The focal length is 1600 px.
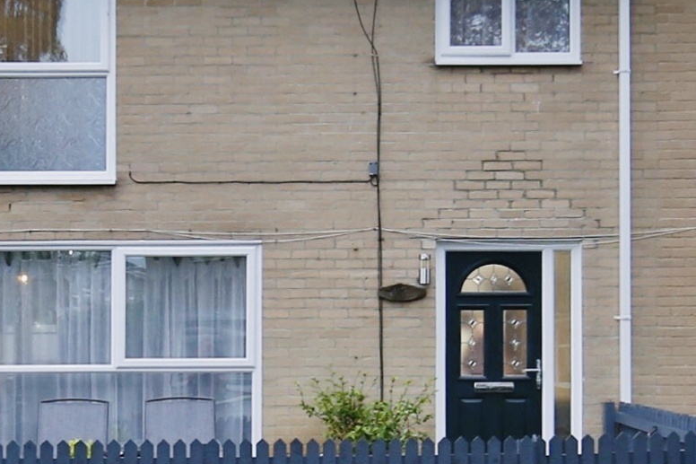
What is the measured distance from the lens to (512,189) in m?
13.1

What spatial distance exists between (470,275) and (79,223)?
323 centimetres

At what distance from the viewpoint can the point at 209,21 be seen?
13.1 metres

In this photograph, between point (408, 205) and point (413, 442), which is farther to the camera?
point (408, 205)

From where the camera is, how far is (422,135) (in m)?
13.1

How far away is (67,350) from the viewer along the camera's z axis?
13.0 metres

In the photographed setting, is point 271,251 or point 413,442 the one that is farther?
point 271,251

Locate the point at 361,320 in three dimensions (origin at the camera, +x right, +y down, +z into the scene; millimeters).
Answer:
(104, 719, 13007)

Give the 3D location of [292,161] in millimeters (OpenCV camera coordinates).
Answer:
(-452, -573, 13067)

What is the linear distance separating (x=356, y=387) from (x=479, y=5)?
10.8 ft

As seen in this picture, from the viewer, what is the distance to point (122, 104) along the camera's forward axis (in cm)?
1301

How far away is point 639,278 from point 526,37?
2.19m

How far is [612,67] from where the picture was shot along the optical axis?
43.3 ft

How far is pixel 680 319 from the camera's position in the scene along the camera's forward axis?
1312cm

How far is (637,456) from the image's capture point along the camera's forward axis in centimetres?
1011

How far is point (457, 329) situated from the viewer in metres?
13.2

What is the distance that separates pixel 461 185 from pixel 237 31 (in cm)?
223

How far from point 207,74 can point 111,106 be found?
2.72 feet

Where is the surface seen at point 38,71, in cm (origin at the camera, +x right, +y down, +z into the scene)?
(-253, -131, 1297)

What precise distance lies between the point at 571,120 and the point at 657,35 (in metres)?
1.01

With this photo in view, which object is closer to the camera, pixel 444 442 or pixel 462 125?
pixel 444 442
